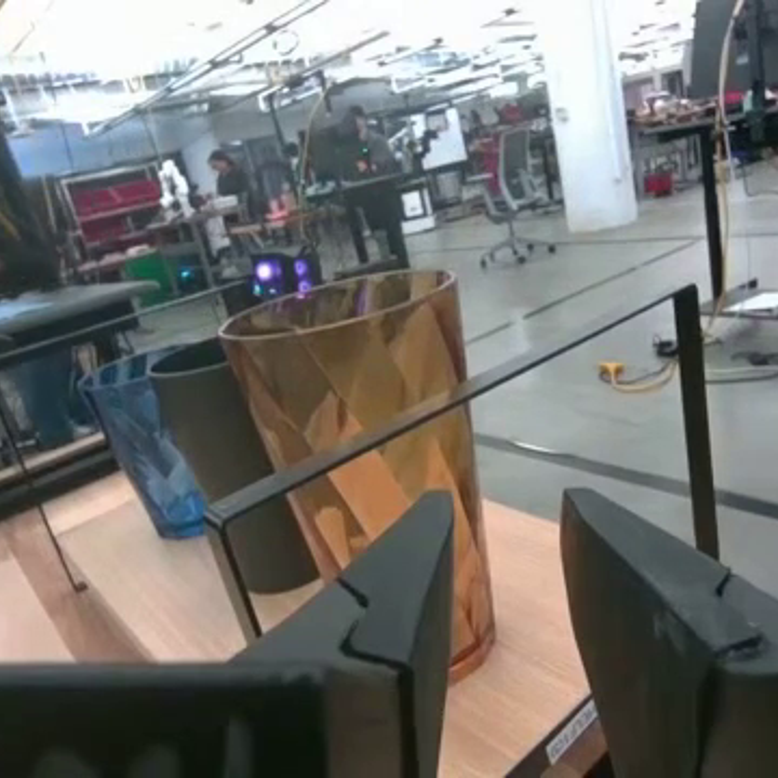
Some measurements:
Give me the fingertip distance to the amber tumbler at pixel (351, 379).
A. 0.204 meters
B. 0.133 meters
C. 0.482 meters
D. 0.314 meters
B
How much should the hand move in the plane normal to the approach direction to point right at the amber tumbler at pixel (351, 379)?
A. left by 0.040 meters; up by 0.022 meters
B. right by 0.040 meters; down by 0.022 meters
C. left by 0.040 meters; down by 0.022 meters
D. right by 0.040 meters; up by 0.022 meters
C
